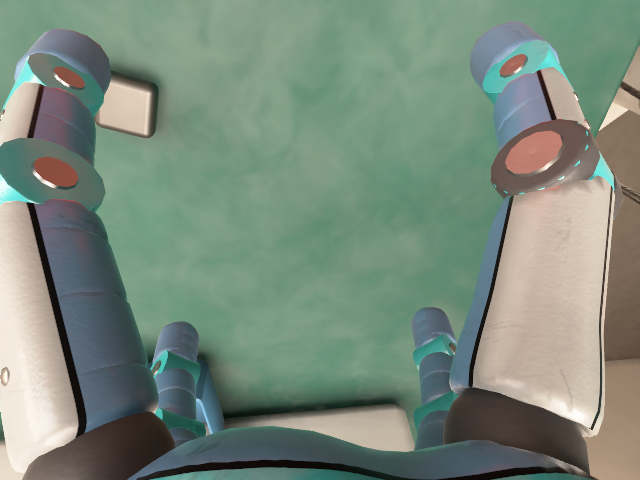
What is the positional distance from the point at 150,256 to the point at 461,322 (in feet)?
1.01

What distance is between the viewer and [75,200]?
57 millimetres

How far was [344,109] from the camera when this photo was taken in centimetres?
24.9

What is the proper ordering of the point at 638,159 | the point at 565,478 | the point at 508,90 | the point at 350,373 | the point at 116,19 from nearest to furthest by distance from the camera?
the point at 565,478, the point at 508,90, the point at 116,19, the point at 350,373, the point at 638,159

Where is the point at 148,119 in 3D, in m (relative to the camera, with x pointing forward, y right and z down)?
(0.227, -0.103, -0.072)

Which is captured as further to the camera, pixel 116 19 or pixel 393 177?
pixel 393 177

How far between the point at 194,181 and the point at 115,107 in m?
0.07

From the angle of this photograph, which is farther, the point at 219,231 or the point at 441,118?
the point at 219,231

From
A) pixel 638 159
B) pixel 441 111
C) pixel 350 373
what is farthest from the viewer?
pixel 638 159

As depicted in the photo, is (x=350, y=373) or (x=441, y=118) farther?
(x=350, y=373)

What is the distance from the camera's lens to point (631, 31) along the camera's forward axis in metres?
0.24

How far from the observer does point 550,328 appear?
1.79 inches

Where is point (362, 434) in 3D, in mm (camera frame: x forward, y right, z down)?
(436, 49, 224)

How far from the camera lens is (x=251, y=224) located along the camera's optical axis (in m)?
0.30

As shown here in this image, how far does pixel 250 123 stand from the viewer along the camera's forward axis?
0.25m

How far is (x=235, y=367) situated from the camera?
1.337 ft

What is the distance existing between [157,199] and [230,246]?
0.216 ft

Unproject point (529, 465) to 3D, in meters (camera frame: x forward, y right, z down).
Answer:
(0.036, 0.020, 0.022)

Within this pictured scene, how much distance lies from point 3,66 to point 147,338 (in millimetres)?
245

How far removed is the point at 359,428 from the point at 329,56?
0.40m

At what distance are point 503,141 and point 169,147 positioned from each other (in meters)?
0.23

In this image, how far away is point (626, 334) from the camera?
5.813 ft

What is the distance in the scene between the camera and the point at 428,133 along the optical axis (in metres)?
0.27
